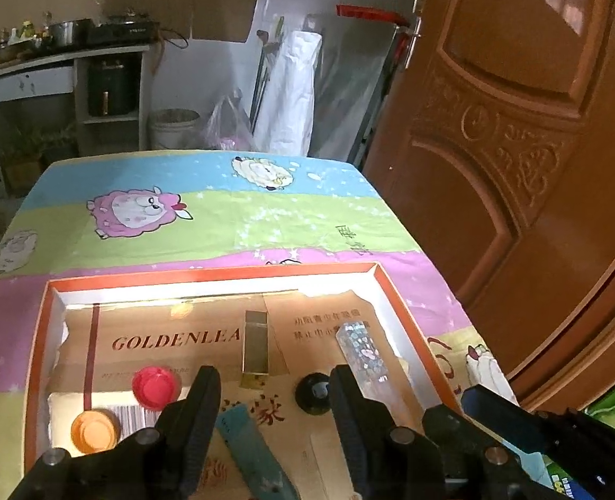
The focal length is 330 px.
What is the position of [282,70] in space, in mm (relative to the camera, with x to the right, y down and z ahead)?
(-83, -739, 1187)

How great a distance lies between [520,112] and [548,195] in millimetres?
178

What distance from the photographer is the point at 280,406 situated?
0.205 meters

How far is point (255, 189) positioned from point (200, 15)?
169.4 centimetres

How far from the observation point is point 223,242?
1.088 feet

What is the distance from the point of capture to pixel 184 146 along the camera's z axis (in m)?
1.543

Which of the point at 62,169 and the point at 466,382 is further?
the point at 62,169

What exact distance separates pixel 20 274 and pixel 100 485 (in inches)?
11.45

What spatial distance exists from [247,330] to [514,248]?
0.549m

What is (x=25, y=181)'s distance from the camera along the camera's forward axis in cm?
120.0

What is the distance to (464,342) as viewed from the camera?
31.2 cm

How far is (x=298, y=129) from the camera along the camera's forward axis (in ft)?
4.368

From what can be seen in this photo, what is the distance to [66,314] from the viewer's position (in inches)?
8.35

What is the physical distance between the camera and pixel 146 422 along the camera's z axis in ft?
0.547

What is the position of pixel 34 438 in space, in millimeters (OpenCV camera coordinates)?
(-165, 109, 118)

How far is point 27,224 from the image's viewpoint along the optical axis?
0.922 ft

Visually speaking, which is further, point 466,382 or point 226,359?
point 466,382

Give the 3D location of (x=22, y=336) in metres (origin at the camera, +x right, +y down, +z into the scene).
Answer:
(-0.233, 0.063, 0.183)

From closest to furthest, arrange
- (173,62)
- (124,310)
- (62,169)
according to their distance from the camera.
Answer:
1. (124,310)
2. (62,169)
3. (173,62)

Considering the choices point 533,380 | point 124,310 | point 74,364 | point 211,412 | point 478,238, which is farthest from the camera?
point 478,238

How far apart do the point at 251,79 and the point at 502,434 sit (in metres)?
2.042

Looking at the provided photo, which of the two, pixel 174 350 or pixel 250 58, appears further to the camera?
pixel 250 58

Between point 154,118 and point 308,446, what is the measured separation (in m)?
1.796
